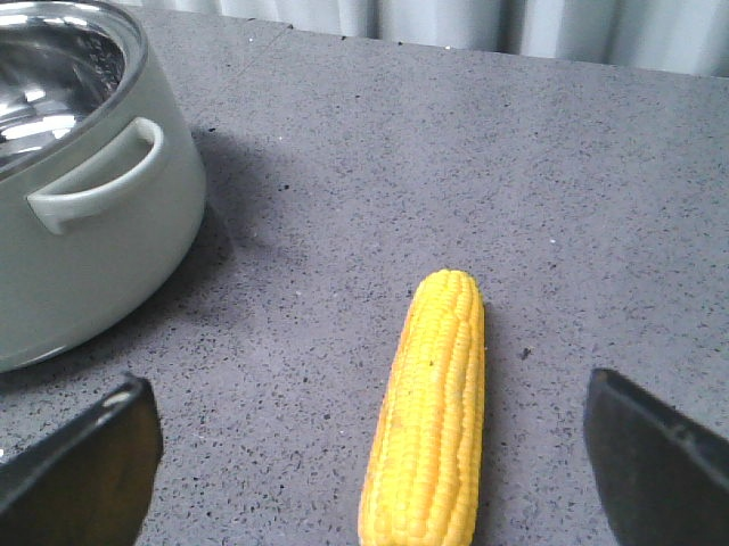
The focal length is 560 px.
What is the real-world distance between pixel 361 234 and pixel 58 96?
24.1cm

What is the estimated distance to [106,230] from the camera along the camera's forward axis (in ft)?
0.961

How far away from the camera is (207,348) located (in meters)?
0.342

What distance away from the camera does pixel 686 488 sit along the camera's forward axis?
76mm

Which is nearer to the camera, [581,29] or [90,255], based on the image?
[90,255]

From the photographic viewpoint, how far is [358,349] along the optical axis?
0.334 meters

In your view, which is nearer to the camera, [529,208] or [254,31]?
[529,208]

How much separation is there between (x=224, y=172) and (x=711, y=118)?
1.337ft

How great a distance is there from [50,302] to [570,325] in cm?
29.1

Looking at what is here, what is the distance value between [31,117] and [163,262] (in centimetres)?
18.1

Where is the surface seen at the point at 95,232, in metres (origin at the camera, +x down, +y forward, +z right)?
(-0.015, 0.288, -0.140)

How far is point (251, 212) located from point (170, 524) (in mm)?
225

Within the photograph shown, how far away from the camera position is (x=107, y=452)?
83 mm

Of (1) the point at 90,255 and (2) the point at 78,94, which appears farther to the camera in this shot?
(2) the point at 78,94

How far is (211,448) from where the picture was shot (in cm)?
29.7

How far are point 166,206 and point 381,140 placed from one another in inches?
8.27

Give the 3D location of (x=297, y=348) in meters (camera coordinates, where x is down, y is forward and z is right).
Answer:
(0.053, 0.338, -0.043)

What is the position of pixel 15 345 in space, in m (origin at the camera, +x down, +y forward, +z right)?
(0.044, 0.296, -0.186)

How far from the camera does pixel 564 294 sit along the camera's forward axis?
0.353 meters

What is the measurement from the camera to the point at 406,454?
0.240 m

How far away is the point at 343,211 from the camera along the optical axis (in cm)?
42.0

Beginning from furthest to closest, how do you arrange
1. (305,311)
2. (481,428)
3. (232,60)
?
(232,60) > (305,311) > (481,428)

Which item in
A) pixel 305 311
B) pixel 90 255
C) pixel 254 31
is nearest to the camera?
pixel 90 255
